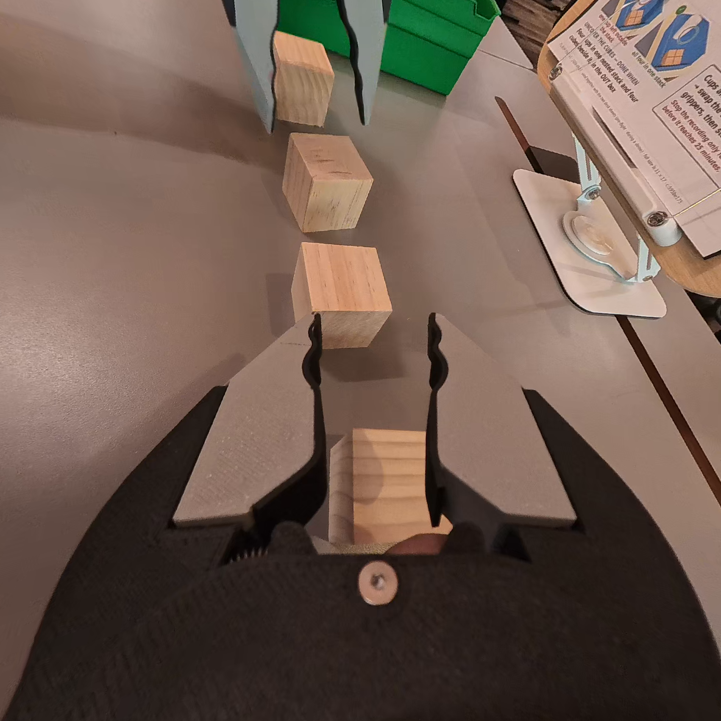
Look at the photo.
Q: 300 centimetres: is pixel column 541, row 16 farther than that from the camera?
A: Yes
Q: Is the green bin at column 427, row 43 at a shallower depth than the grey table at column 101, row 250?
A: No
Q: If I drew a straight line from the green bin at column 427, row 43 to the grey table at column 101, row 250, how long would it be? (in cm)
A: 45.5 centimetres
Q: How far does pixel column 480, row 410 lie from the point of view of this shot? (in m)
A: 0.085 metres
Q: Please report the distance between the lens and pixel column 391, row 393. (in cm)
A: 24.3 centimetres
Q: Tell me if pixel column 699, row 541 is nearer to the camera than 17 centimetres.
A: No
